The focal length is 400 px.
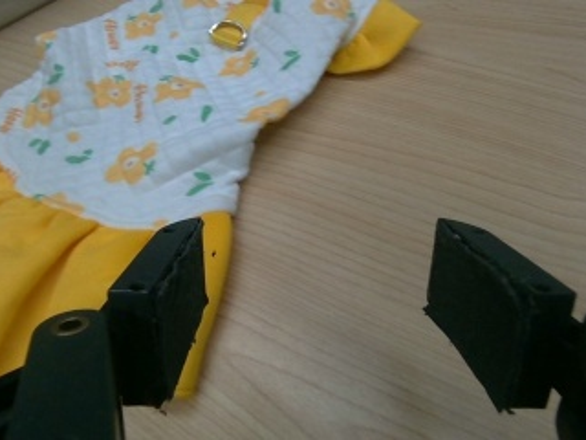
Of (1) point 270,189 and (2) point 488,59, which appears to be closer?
(1) point 270,189

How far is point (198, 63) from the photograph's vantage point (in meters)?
0.25

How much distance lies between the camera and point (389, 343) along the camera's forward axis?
0.460 feet

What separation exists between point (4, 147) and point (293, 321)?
0.20 meters

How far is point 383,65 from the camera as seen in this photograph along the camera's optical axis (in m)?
0.24

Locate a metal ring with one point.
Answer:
[227, 33]

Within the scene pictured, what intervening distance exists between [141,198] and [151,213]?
11 millimetres

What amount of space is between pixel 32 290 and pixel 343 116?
17.1cm

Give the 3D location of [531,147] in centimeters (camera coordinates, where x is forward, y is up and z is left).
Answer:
(19.2, 3.5, -11.4)

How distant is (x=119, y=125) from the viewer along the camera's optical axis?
0.712 ft

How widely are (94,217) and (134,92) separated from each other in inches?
3.47

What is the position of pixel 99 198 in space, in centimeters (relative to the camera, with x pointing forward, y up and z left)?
(18.9, 1.0, 9.3)

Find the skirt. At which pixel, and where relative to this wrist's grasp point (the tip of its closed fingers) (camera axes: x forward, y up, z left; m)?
[6, 239], offset (0.060, -0.002, 0.134)

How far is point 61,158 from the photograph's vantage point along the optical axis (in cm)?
21.0

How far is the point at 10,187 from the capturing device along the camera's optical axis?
0.668 feet

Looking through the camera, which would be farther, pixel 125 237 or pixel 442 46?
pixel 442 46

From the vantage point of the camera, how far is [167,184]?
19.0cm

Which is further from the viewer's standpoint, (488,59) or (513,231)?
(488,59)

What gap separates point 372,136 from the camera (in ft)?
0.68
